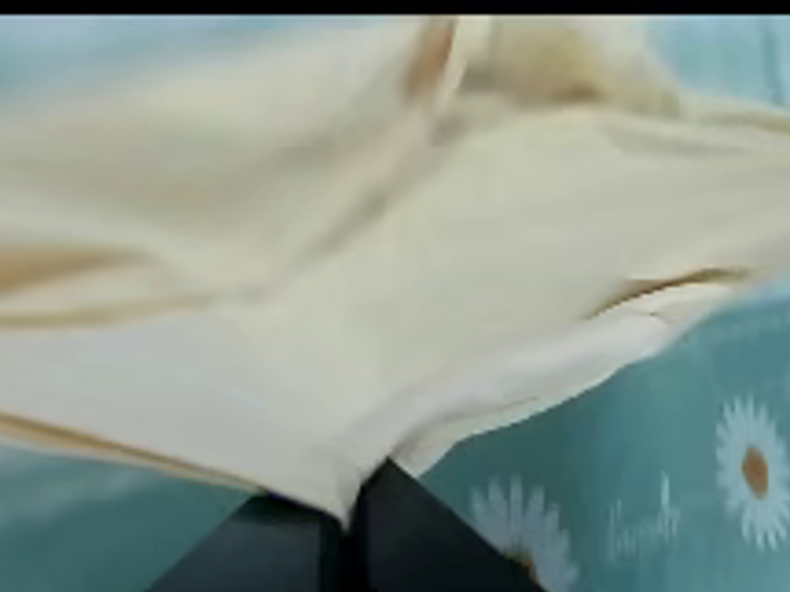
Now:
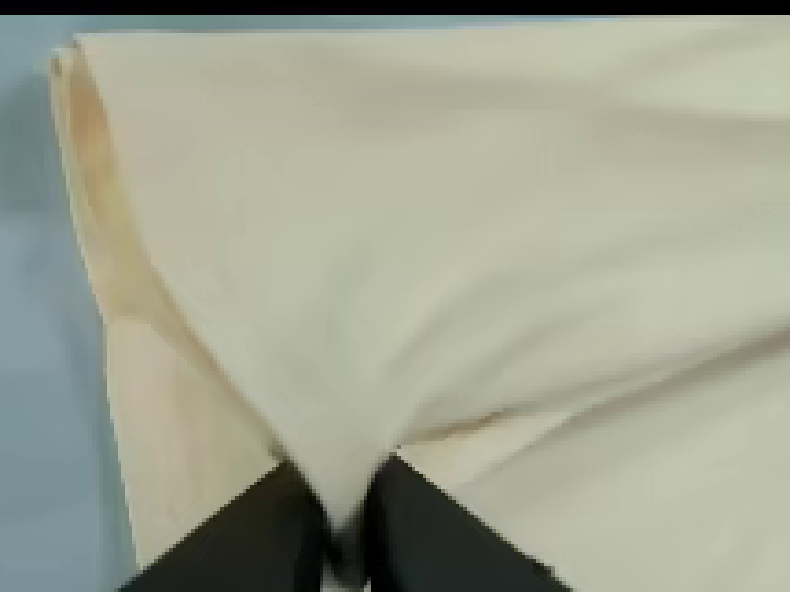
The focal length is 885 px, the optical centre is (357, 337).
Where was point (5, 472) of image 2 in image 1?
out of view
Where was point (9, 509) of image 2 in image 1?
out of view
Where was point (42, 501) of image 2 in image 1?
out of view
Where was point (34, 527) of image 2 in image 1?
out of view
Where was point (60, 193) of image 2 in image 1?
out of view
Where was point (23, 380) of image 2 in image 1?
out of view
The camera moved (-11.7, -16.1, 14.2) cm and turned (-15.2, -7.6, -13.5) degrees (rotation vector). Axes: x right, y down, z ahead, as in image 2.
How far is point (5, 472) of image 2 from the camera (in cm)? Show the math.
In image 1: out of view, so can't triangulate
Estimated depth ≈ 22.2 cm
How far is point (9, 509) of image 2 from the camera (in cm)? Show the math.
In image 1: out of view, so can't triangulate
Estimated depth ≈ 22.4 cm
